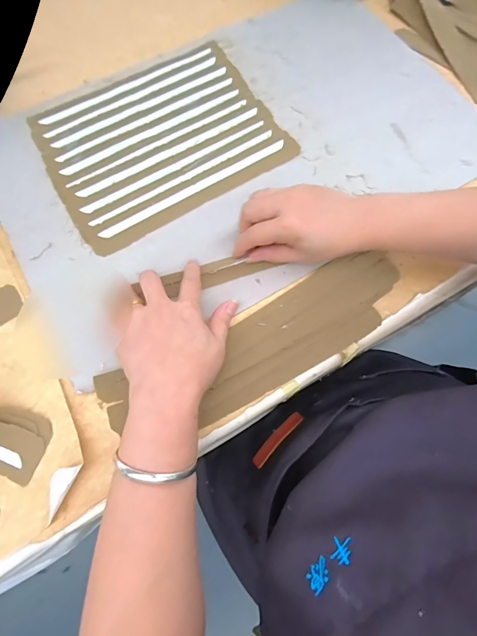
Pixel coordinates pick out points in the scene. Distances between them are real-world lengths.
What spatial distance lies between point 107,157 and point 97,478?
34.2cm

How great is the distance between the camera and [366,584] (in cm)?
20.0

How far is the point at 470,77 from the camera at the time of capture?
0.456 m

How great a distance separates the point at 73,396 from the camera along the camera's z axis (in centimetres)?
33.3

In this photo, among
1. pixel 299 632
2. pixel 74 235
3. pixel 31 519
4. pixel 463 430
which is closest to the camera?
pixel 299 632

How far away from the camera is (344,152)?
1.395ft

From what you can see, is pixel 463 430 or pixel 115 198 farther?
pixel 115 198

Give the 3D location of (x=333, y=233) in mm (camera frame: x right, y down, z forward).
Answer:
(83, -74, 320)

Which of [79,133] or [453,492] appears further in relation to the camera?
[79,133]

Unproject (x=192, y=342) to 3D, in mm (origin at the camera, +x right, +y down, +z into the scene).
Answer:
(-37, 20, 293)

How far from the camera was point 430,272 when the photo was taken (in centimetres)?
38.0

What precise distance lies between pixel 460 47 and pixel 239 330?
0.472 m

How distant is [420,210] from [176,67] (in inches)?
14.45

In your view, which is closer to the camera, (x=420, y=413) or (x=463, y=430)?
(x=463, y=430)

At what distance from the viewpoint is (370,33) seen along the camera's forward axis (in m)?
0.488

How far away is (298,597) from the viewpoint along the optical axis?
222 millimetres

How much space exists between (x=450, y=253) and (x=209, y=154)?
0.917 feet

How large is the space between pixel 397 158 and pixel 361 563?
1.326 ft

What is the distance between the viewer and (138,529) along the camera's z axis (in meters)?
0.231

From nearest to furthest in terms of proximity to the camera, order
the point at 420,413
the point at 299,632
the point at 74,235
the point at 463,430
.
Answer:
the point at 299,632 → the point at 463,430 → the point at 420,413 → the point at 74,235

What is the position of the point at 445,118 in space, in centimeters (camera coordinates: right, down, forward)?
(25.0, -24.1, 44.2)

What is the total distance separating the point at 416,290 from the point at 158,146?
12.82 inches

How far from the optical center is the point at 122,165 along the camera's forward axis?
16.28 inches
